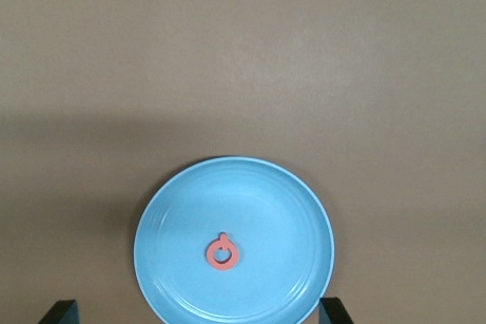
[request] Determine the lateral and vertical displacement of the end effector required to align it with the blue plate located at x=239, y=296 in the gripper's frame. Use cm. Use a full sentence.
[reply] In the gripper's own frame, pointing the fingers straight at the blue plate located at x=239, y=296 calls for a shift of 2.7 centimetres to the right and 11.6 centimetres down.
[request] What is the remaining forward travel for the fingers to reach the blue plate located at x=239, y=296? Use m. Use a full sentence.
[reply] Along the tool axis, the blue plate located at x=239, y=296 sits beyond the tool tip by 0.249 metres.
